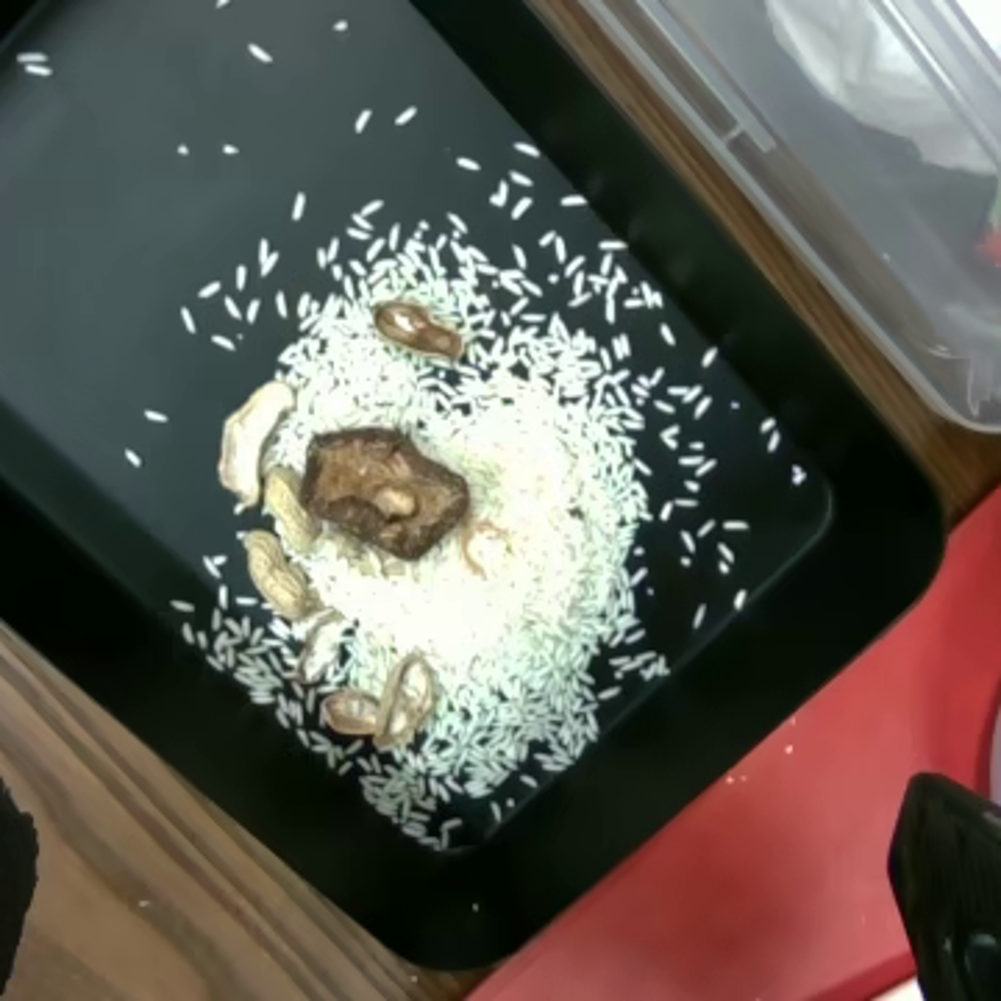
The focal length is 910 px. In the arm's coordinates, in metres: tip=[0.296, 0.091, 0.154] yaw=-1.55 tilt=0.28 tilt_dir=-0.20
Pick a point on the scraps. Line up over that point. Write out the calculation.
Scraps: pixel (382, 487)
Where the gripper would land: (426, 540)
Gap right in the image ≈ -0.012 m
Gap up in the image ≈ 0.012 m
Image right, in the arm's axes = (cos(yaw), sin(yaw)) = (cos(-1.55), sin(-1.55)) = (0.021, -1.000)
Image up, in the arm's axes = (-sin(yaw), cos(yaw)) = (1.000, 0.021)
Move = gap right × image right + gap up × image up = -0.012 × (0.021, -1.000) + 0.012 × (1.000, 0.021) = (0.012, 0.012) m
Target = tip + move = (0.296, 0.091) + (0.012, 0.012) = (0.308, 0.103) m
Distance to move = √(0.012² + 0.012²) = 0.017 m
Lined up already (within 0.02 m)? 0.017 < 0.02, so yes
